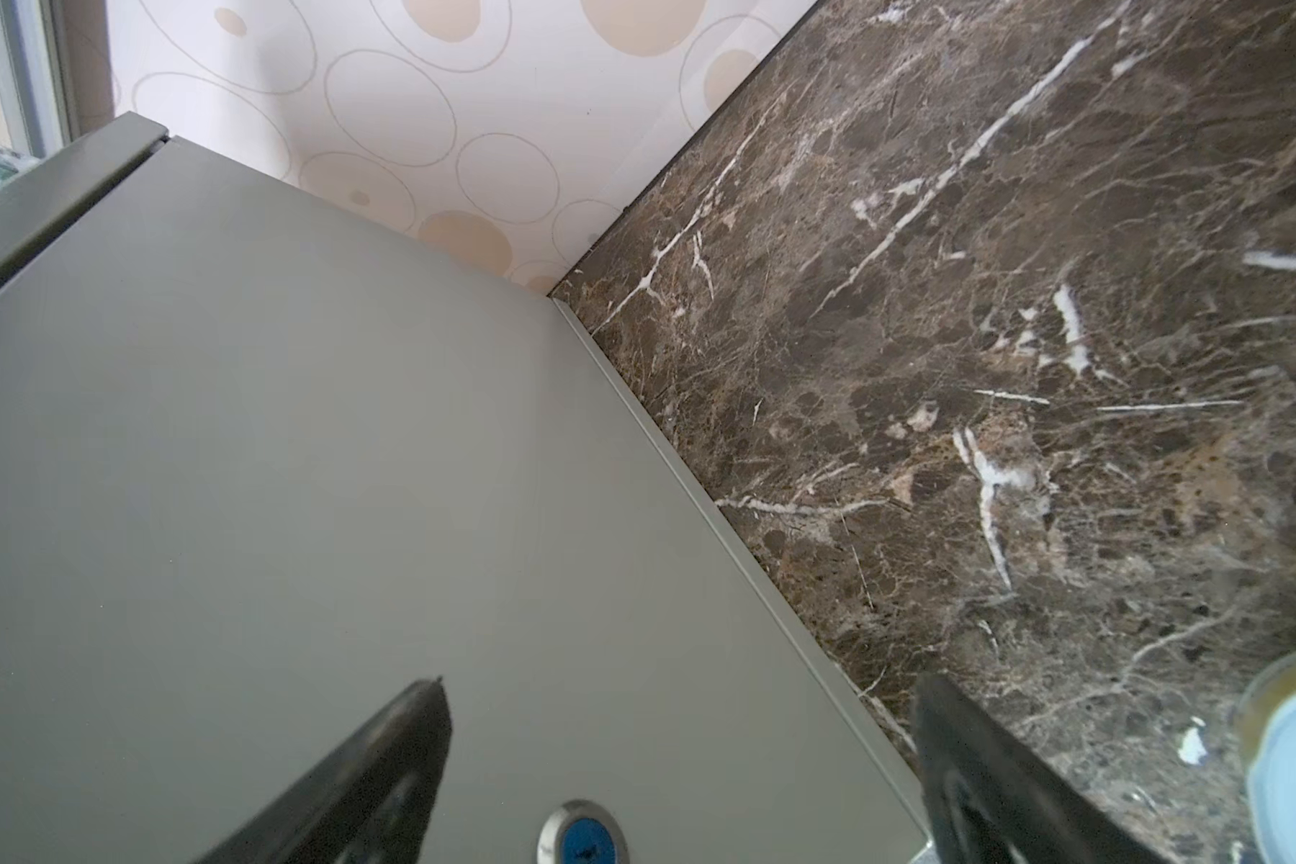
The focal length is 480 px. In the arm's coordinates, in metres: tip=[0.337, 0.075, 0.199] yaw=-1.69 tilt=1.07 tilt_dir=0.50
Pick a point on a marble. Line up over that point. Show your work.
Marble: pixel (975, 307)
Where the gripper would land: (980, 645)
Error right in the picture: about 0.027 m
Error up in the picture: about 0.150 m
Picture right, in the arm's axes = (cos(yaw), sin(yaw)) = (cos(-1.69), sin(-1.69)) = (-0.119, -0.993)
Picture up, in the arm's axes = (-sin(yaw), cos(yaw)) = (0.993, -0.119)
Move = error right * picture right + error up * picture up = 0.027 * (-0.119, -0.993) + 0.150 * (0.993, -0.119) = (0.146, -0.045) m
Target = tip + move = (0.337, 0.075) + (0.146, -0.045) = (0.483, 0.030) m
Length of the move = sqrt(0.146^2 + (-0.045)^2) = 0.153 m
Lined up before the move (within 0.02 m)? 0.153 >= 0.02, so no
